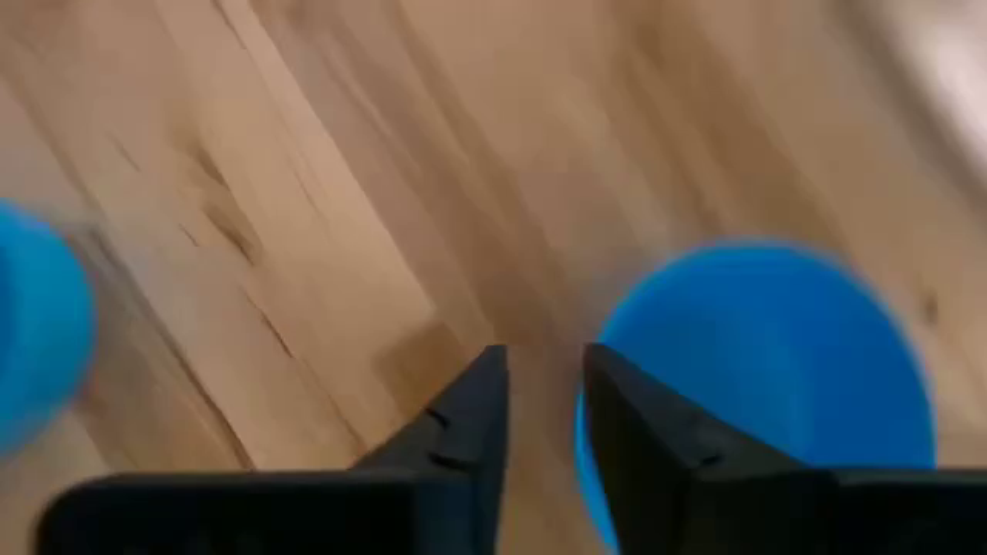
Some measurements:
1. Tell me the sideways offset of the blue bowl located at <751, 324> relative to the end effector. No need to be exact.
0.08 m to the right
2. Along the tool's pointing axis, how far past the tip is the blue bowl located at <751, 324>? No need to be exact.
0.07 m
